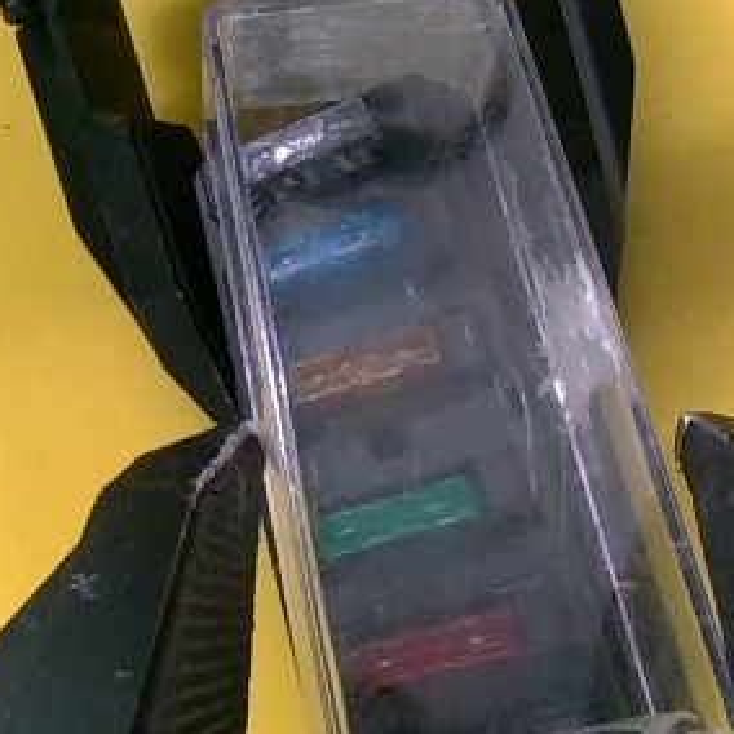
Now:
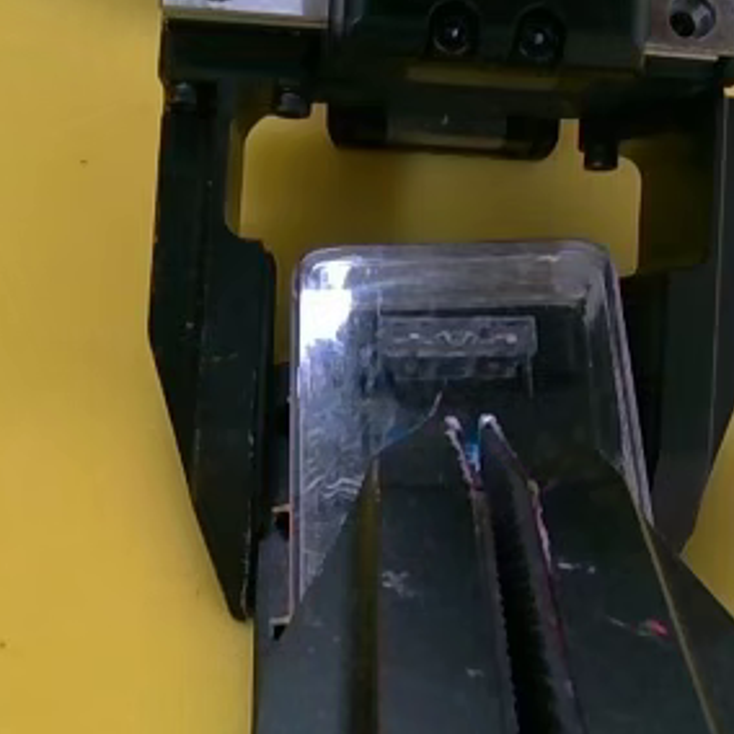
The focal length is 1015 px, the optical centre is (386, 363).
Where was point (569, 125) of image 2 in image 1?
out of view
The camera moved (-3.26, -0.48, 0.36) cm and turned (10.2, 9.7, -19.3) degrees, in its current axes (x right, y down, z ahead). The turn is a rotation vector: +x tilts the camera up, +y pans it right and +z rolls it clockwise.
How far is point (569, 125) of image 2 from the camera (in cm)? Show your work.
In image 1: out of view, so can't triangulate
Depth: about 16.9 cm
